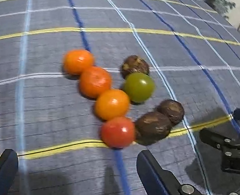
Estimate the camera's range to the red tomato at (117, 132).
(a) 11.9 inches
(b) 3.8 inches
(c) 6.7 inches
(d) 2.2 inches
c
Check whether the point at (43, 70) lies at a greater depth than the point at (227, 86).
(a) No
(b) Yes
a
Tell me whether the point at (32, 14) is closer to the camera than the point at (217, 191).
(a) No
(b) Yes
a
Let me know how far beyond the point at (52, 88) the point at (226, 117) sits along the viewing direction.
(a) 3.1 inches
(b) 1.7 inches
b
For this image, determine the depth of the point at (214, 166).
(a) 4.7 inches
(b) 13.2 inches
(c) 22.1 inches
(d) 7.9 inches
d
